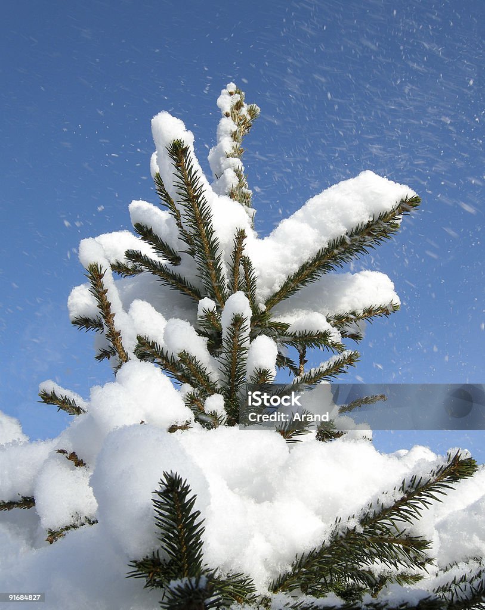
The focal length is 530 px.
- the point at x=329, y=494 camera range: 541 millimeters
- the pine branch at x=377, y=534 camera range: 491 millimeters
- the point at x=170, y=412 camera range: 641 millimeters
